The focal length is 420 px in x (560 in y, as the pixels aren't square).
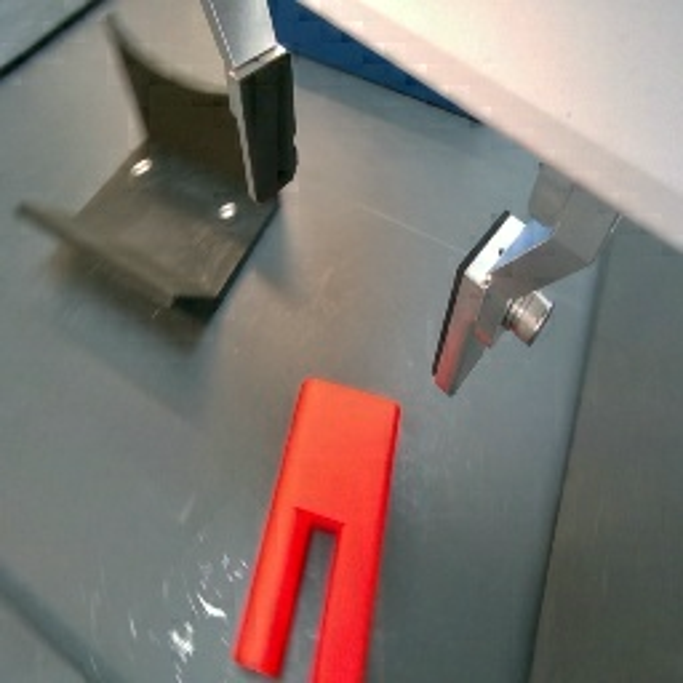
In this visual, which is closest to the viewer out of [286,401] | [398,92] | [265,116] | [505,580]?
[265,116]

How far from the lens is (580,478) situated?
0.645ft

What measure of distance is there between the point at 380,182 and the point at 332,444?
16.7 cm

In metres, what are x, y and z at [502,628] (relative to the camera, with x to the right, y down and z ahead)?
(0.075, 0.095, 0.182)

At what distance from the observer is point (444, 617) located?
0.605 feet

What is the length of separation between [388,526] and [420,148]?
0.720 feet

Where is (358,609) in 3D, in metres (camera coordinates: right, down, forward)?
(0.010, 0.082, 0.169)

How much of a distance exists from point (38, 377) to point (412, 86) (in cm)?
31.1

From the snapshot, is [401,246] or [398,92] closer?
[401,246]

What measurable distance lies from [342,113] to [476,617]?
286 mm

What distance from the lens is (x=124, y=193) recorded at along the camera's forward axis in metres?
0.293

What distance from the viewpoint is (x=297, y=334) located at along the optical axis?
249mm

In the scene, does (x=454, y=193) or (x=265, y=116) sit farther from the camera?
(x=454, y=193)

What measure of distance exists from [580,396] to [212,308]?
0.218 meters

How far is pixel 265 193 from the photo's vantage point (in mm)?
168

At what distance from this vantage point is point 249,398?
9.12 inches

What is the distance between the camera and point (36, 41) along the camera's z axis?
14.97 inches

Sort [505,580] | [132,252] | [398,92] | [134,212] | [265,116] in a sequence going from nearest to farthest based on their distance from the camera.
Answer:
[265,116], [505,580], [132,252], [134,212], [398,92]

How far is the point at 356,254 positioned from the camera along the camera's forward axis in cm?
27.5

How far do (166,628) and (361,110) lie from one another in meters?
0.302

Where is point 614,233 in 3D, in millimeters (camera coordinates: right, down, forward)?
(183, -53, 269)

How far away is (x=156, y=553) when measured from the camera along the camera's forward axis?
19.8cm
